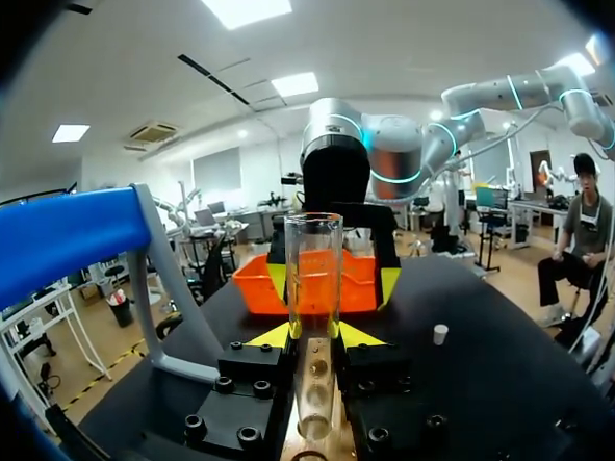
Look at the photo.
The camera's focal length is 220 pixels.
sensor-to-spot at (x=395, y=103) distance ... 3.25 m
sensor-to-spot at (x=250, y=113) distance ... 3.51 m
sensor-to-spot at (x=154, y=258) distance ... 0.20 m
sensor-to-spot at (x=291, y=141) distance ... 5.06 m
sensor-to-spot at (x=364, y=78) distance ... 2.59 m
sensor-to-spot at (x=460, y=358) distance ... 0.21 m
depth reading for the spot at (x=277, y=165) ... 5.22 m
Euclidean distance the spot at (x=291, y=141) to the spot at (x=460, y=358) ... 5.42 m
